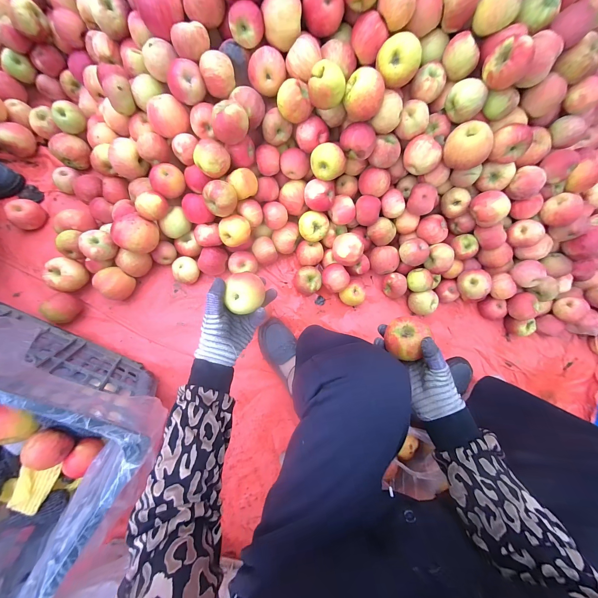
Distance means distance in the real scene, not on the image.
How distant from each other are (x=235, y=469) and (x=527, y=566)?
1.807ft

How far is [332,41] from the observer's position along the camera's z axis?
0.516 m

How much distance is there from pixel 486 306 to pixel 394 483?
53.4cm

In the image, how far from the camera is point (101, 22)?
0.532 metres

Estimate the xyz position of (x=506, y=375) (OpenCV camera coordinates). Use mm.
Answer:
(599, 221, 756)

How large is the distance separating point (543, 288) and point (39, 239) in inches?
51.43

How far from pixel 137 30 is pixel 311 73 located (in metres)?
0.370

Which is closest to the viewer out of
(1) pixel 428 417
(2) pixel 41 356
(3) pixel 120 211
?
(1) pixel 428 417

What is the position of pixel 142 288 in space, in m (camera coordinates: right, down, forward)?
(-0.404, -0.026, 0.677)

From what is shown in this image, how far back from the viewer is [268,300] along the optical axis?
0.424 meters

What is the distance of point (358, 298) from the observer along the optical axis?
0.694m

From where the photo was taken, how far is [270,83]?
528 millimetres

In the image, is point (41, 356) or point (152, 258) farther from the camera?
point (152, 258)

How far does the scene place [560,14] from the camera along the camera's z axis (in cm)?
48.3

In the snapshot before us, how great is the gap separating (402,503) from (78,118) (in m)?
1.035

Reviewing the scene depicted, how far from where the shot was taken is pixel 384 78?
1.665ft

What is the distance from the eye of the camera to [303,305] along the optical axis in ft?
2.419

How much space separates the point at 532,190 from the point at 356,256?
1.348 feet

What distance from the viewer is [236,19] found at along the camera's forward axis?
48.1 cm

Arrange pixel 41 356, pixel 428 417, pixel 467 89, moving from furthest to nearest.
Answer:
pixel 467 89
pixel 41 356
pixel 428 417

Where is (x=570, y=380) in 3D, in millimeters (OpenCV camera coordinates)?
(804, 240, 778)

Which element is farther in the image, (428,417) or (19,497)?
(19,497)
